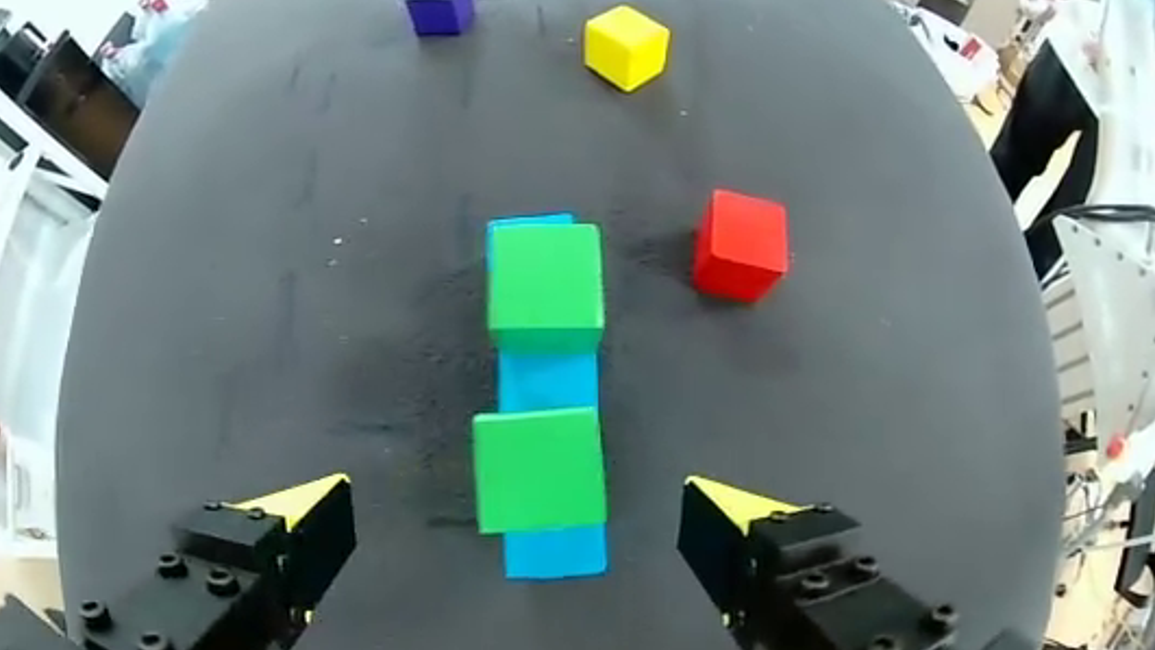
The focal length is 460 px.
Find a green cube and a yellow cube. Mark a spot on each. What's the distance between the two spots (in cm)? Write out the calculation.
Green cube: at (540, 464), depth ≈ 10.7 cm
Yellow cube: at (627, 44), depth ≈ 18.7 cm
Difference in the image plane ≈ 17.3 cm
Depth difference = 18.7 − 10.7 = 8.0 cm
Straight-line distance = √(difference in the image plane² + depth difference²) = √(17.3² + 8.0²) = 19.1 cm
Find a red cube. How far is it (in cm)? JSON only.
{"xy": [742, 240], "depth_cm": 15.0}
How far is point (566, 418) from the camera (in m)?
0.110
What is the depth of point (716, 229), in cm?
15.3
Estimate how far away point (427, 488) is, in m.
0.163
